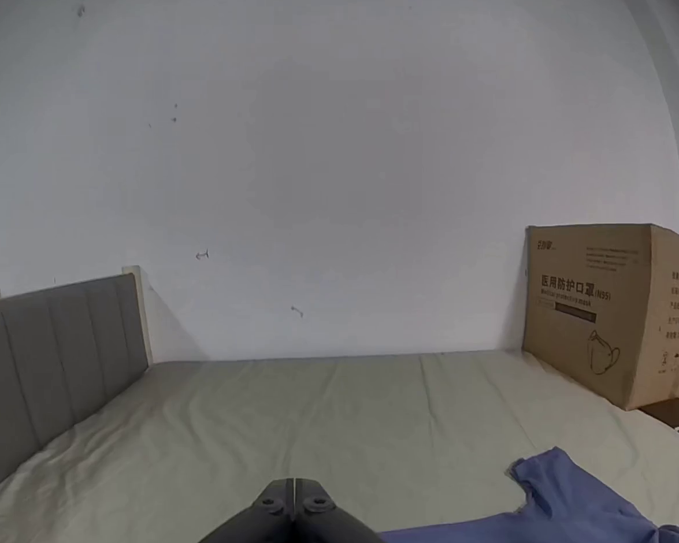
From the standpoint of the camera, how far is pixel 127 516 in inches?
12.54

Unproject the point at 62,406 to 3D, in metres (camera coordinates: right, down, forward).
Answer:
(-0.666, 0.296, 0.546)

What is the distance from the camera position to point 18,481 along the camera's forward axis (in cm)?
31.1

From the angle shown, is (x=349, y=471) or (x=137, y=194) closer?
(x=349, y=471)

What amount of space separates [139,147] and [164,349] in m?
0.806

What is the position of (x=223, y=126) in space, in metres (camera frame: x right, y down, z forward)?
(-0.399, -0.550, 1.093)

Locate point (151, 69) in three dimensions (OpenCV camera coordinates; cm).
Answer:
(-70.4, -87.5, 104.5)

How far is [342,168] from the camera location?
1.135m

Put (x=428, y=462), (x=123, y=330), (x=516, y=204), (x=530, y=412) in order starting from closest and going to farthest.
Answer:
(x=428, y=462) → (x=530, y=412) → (x=123, y=330) → (x=516, y=204)

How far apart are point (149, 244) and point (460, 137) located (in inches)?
48.23

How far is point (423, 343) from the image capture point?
1.190 meters

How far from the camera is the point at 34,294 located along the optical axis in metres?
0.538

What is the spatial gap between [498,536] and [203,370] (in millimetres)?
967

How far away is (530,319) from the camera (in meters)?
1.183

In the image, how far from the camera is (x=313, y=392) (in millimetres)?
827

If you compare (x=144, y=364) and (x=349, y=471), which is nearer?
(x=349, y=471)

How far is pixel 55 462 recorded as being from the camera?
1.319ft

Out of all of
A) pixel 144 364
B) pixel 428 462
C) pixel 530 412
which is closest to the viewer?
pixel 428 462

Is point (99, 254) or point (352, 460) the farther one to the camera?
point (99, 254)

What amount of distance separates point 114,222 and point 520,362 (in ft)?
5.232

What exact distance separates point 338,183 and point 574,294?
0.883 m

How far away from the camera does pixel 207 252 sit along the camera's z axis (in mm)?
1112

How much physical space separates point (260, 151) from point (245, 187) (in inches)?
5.60
